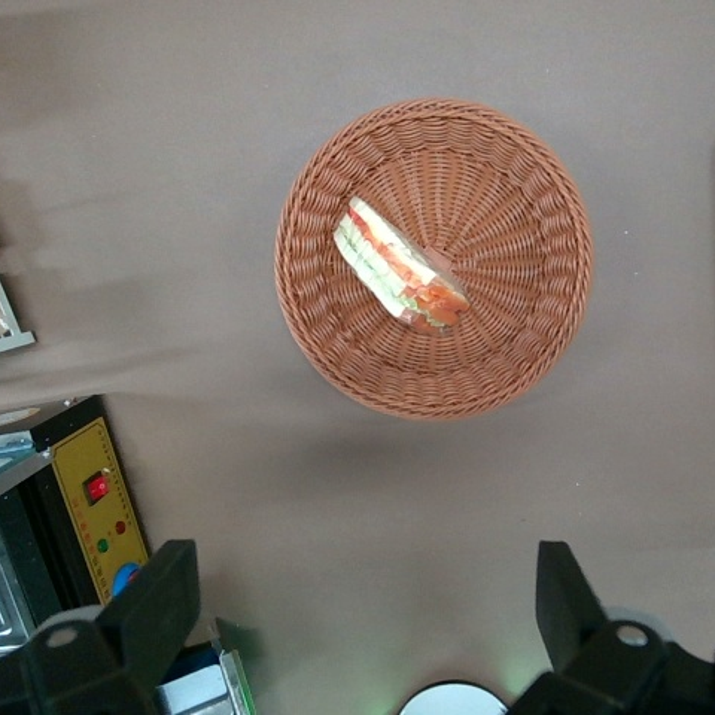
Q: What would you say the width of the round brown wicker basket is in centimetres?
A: Best guess: 28.9 cm.
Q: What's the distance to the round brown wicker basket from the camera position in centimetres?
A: Looks like 55.4 cm.
